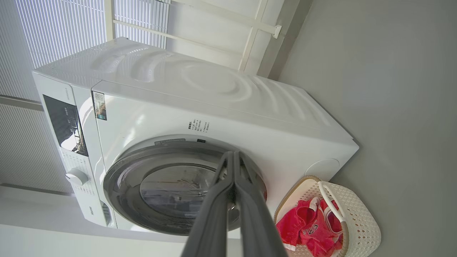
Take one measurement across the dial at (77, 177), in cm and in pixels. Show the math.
Physical size ≈ 5.7 cm
Opposite edges: (70, 169), (84, 184)
Size in the image = √((84 − 70)² + (184 − 169)²) = 21 px
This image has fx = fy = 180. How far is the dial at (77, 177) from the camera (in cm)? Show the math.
Depth = focal length × physical size ÷ size in the image = 180 × 5.7 ÷ 21 = 48.9 cm
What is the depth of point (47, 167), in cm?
178.7
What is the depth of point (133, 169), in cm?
45.8
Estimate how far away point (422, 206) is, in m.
0.354
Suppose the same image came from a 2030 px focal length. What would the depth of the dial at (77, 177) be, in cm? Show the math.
Depth = focal length × physical size ÷ size in the image = 2030 × 5.7 ÷ 21 = 551.0 cm
